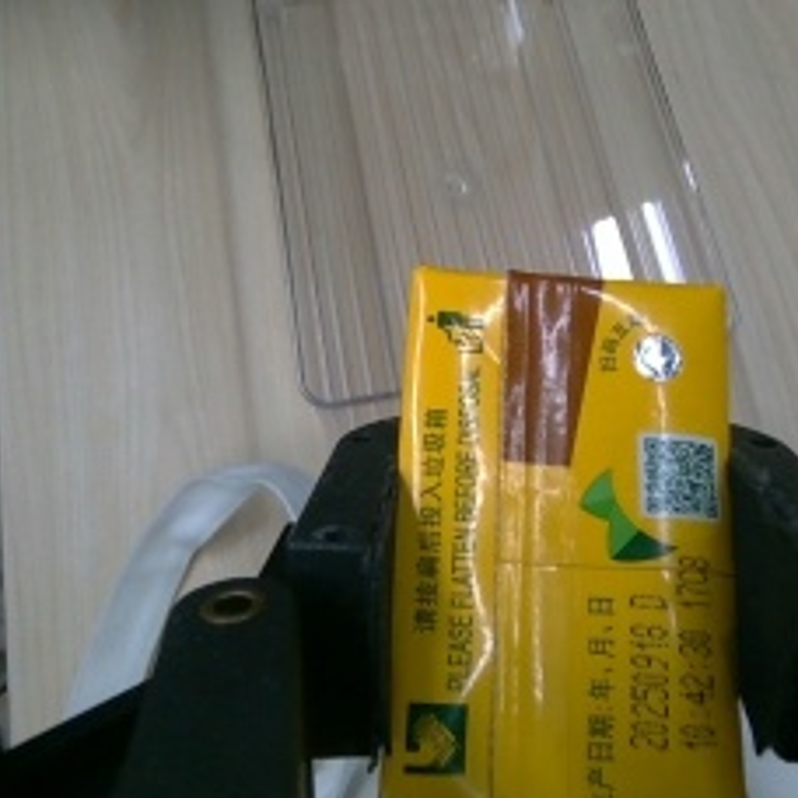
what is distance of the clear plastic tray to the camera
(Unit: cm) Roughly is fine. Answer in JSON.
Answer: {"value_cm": 38}
